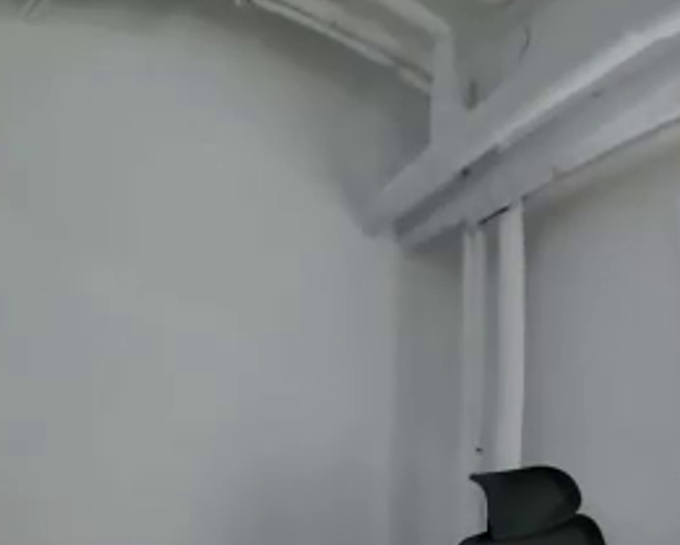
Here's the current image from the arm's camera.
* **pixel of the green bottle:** Green bottle not found
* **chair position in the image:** (535, 543)
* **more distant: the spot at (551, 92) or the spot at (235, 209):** The spot at (235, 209)
